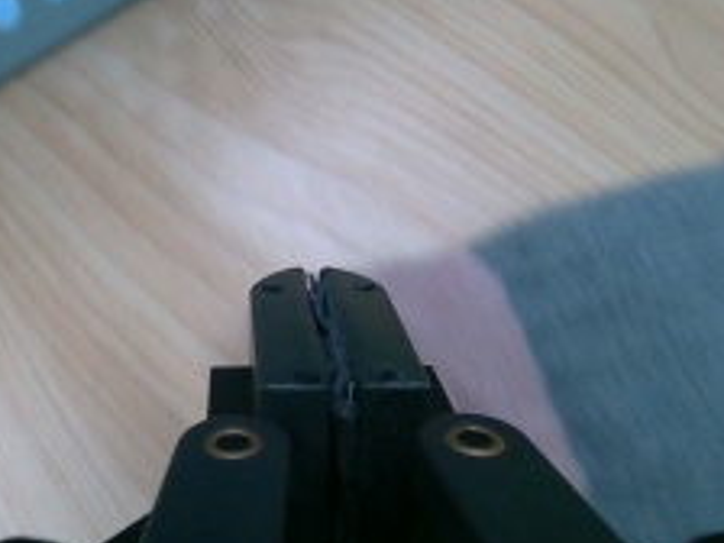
[request] 40 cm — is pixel (489, 69) closer than that to the camera? (Y/N)
[reply] Y
[request] whether pixel (250, 525) is farther from the viewer than pixel (237, 24)
(Y/N)
[reply] N
[request] How far back from the lens is pixel (541, 72), in centimetres? No need to be exact. Reply in plain English.
[reply] 20 cm or so.
